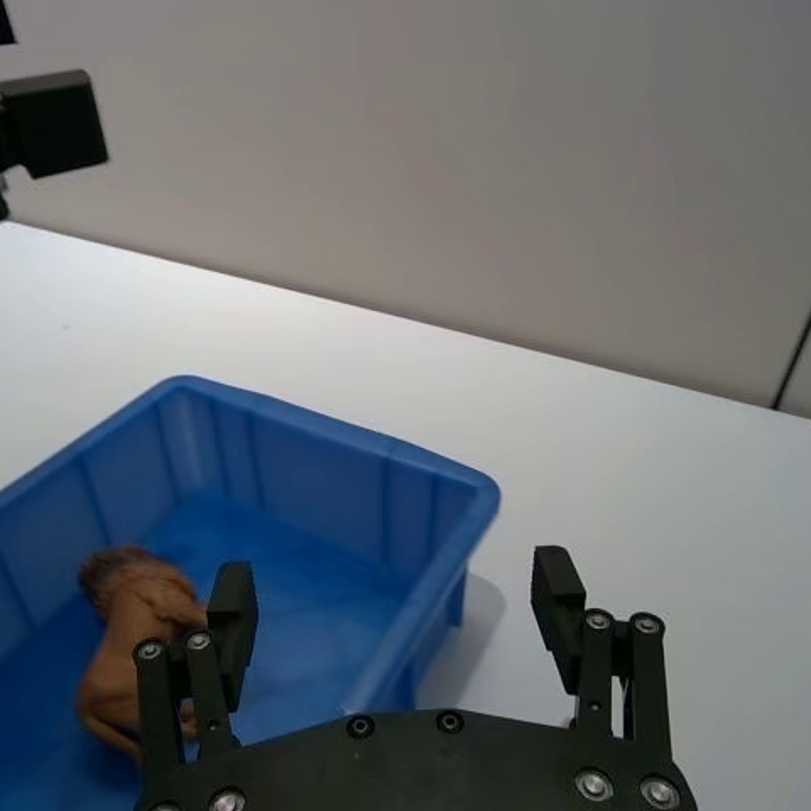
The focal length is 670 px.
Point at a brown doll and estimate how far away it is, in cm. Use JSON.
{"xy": [142, 595], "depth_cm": 26.8}
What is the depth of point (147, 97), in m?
0.54
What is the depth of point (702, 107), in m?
0.38
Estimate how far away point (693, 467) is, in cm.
38.7
